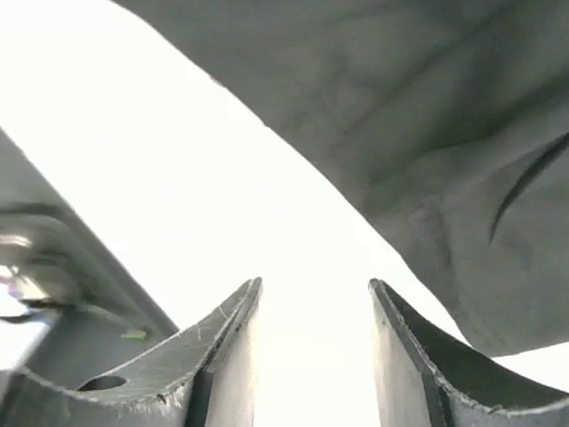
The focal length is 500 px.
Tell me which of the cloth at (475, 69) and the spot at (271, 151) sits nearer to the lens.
The cloth at (475, 69)
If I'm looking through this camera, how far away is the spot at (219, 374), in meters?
Around 0.086 m
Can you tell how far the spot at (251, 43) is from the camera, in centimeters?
Around 16.7 cm
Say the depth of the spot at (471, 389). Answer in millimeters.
Around 68 mm
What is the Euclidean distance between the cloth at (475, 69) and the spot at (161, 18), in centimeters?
Around 10.4 cm
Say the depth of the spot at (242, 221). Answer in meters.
Around 0.234 m
